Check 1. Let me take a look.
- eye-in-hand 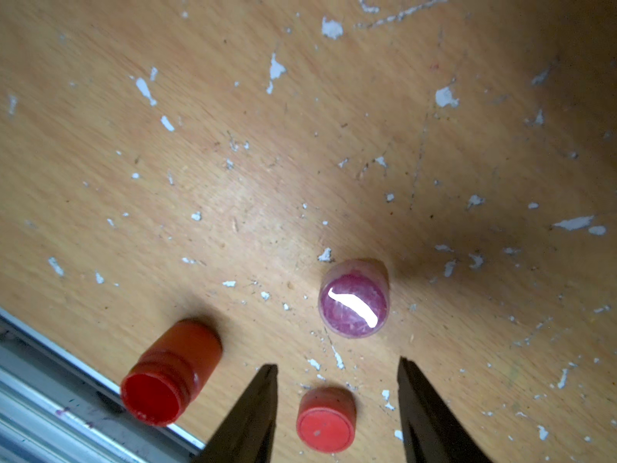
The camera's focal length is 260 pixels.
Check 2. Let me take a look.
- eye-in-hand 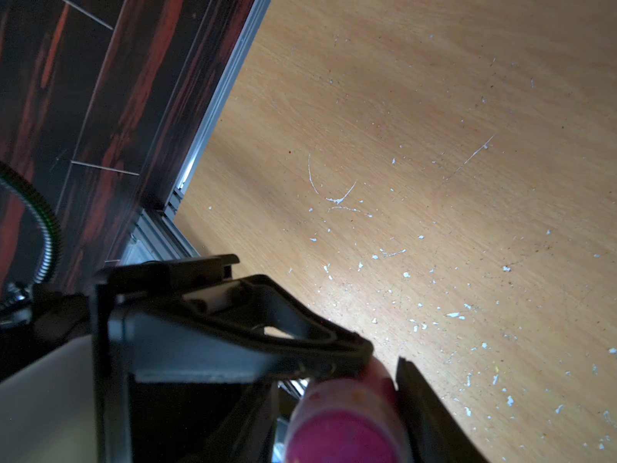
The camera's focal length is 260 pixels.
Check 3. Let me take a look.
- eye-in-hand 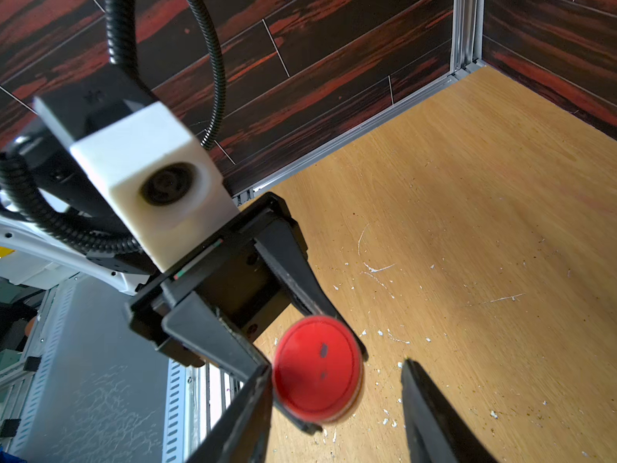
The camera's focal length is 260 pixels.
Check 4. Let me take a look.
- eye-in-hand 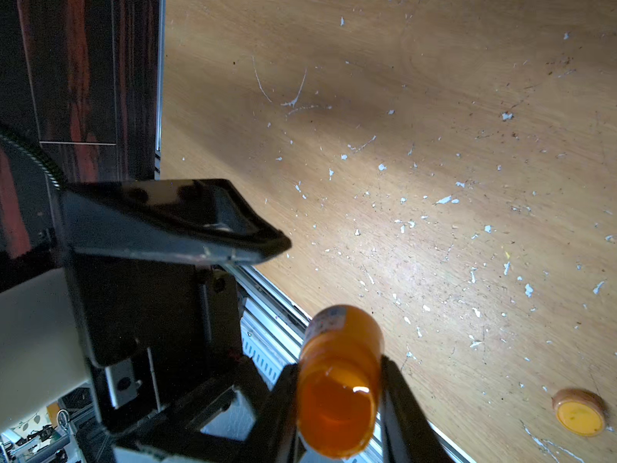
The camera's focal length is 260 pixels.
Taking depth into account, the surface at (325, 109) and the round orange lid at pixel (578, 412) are 367 mm apart.
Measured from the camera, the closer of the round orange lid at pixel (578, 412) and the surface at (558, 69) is the surface at (558, 69).
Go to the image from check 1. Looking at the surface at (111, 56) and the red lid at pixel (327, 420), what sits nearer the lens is the surface at (111, 56).
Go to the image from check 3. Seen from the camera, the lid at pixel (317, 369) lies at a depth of 94 mm.
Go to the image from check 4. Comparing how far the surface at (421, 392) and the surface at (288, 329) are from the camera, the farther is the surface at (288, 329).
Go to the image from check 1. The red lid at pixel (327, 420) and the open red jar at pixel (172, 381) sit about 81 mm from each other.
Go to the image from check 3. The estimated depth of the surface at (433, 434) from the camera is 61 mm.
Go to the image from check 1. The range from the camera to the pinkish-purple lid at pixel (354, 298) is 112 mm.
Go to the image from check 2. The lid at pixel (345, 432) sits 64 mm from the camera.
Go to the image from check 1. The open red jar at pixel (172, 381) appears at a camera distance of 125 mm.
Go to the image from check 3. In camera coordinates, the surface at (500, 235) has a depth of 380 mm.
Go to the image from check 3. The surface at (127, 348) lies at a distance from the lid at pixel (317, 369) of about 680 mm.
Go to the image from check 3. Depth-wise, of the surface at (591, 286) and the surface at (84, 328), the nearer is the surface at (591, 286).
